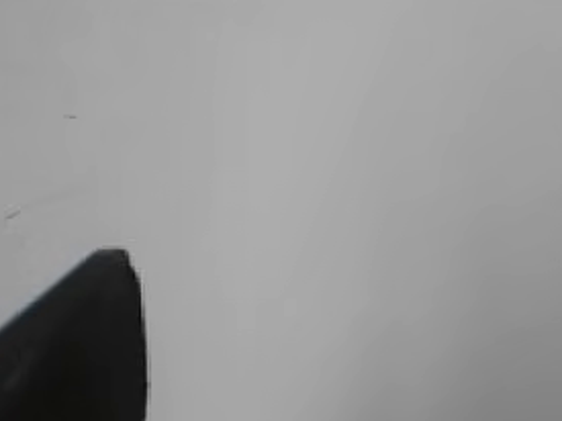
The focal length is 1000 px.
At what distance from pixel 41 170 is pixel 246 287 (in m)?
0.096

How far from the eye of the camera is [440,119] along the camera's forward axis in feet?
1.297

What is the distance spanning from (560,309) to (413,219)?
6.3cm

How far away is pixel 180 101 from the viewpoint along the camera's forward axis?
413 millimetres

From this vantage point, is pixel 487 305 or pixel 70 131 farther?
pixel 70 131

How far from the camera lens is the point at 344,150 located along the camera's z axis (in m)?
0.394

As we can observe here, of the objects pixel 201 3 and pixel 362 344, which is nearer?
pixel 362 344

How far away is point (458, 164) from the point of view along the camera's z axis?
0.385 metres

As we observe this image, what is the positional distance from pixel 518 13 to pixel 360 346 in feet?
0.532

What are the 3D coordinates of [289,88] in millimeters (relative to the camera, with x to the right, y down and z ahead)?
(3, -50, 410)

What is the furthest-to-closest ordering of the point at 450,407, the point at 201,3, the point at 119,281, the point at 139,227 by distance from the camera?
the point at 201,3 > the point at 139,227 > the point at 450,407 > the point at 119,281

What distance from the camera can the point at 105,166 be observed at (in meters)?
0.402

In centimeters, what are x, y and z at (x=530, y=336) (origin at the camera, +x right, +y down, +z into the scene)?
(8.7, 4.4, 34.9)

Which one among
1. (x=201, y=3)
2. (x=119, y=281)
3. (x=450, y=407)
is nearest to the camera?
(x=119, y=281)

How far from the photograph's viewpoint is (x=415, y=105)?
0.400 m

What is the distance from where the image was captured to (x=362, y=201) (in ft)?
1.253

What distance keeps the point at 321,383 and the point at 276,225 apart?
2.47 inches

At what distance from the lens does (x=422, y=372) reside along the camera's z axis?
0.348 metres

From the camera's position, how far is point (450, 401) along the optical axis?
342mm

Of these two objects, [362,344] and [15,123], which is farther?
[15,123]

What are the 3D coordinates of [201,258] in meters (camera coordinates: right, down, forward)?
(-0.029, 0.017, 0.378)

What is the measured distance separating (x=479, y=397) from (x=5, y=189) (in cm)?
19.5

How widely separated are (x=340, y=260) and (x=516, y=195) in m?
0.071
